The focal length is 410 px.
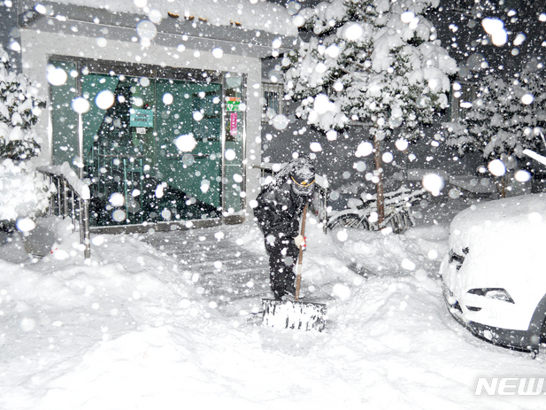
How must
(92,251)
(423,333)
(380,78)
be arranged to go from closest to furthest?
(423,333), (92,251), (380,78)

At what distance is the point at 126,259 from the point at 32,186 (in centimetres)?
189

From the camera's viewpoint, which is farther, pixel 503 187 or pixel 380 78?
pixel 503 187

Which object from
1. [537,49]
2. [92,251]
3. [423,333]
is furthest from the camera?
[537,49]

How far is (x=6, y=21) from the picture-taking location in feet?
21.1

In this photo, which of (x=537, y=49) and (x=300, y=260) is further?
(x=537, y=49)

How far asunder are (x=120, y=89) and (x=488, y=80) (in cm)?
842

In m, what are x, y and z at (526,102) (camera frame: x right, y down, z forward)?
(5.60, -2.26, 8.79)

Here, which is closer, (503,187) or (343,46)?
(343,46)

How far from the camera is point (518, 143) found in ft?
29.0

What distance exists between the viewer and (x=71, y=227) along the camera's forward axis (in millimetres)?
5770

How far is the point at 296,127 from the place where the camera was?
9250mm

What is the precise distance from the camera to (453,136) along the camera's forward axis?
33.7 feet

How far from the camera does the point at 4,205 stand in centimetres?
594

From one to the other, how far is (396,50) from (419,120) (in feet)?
4.06

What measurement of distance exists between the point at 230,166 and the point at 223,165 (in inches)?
6.6

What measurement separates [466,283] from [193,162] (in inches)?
292

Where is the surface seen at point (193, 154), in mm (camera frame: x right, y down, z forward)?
(-1766, -1121, 9172)

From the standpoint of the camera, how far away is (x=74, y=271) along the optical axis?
15.9 feet

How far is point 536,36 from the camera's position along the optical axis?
12.4m

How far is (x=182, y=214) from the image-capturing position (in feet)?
28.1

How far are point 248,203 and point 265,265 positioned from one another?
9.02ft

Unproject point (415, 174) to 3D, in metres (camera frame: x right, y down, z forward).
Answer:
(3.84, -0.83, 10.88)
